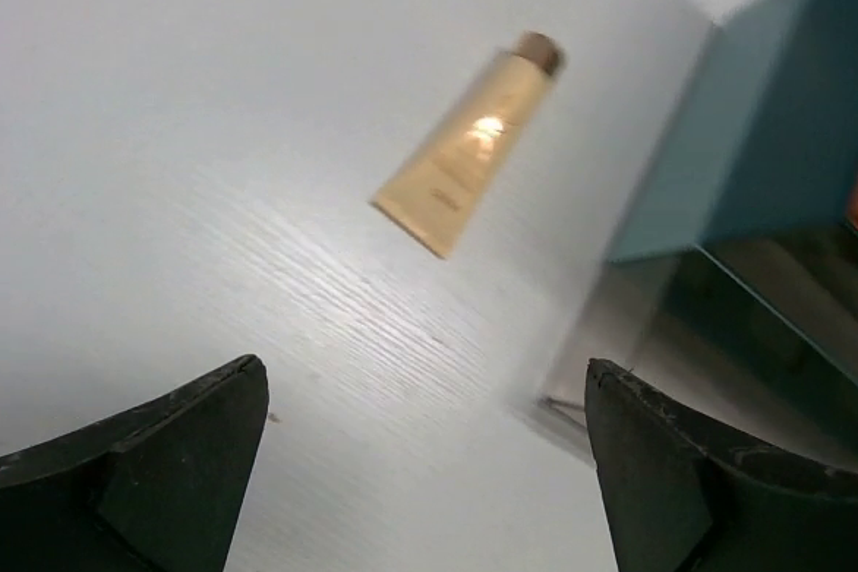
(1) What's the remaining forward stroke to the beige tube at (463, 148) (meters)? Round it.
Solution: 0.21 m.
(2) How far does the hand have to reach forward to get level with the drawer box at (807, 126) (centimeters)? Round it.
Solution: 18 cm.
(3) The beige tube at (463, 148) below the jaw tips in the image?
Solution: No.
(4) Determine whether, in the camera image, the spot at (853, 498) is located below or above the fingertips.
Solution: Below.
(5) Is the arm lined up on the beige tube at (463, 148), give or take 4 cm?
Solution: No.
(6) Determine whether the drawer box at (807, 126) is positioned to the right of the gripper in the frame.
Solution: Yes.
